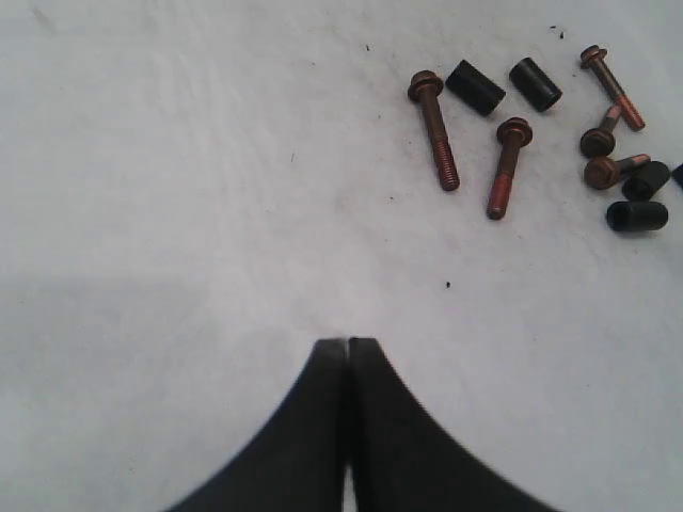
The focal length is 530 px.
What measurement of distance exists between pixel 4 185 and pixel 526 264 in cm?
22.4

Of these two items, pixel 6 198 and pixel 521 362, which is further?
pixel 521 362

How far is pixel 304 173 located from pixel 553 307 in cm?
13.5

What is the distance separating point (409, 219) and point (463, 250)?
0.100ft

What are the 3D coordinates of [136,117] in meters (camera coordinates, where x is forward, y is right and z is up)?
(0.216, -0.084, 0.047)

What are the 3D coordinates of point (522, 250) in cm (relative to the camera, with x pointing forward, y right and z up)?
(26.8, 9.1, -0.9)

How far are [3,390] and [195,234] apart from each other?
7.7cm

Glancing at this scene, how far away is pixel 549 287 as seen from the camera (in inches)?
10.27

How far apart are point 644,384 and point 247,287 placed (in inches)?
7.58

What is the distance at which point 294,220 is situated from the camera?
22.0 cm

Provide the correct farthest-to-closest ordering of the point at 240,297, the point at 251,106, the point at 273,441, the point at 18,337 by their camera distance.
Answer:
the point at 251,106 > the point at 240,297 > the point at 18,337 > the point at 273,441

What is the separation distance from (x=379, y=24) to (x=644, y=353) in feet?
0.78

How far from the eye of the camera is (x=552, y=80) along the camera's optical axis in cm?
37.8

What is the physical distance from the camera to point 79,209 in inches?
7.32

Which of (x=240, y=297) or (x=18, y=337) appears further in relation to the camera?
(x=240, y=297)

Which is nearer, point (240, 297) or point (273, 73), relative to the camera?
point (240, 297)

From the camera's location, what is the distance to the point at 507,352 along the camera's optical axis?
228 mm

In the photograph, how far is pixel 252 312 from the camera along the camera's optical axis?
0.625 ft

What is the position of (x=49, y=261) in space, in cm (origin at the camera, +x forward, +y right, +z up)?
(17.2, -9.5, -0.9)

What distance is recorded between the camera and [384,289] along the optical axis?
0.22m

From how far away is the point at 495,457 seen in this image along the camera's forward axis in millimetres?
199

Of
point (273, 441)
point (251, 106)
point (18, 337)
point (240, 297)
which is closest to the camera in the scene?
point (273, 441)

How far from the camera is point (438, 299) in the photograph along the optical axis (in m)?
0.23
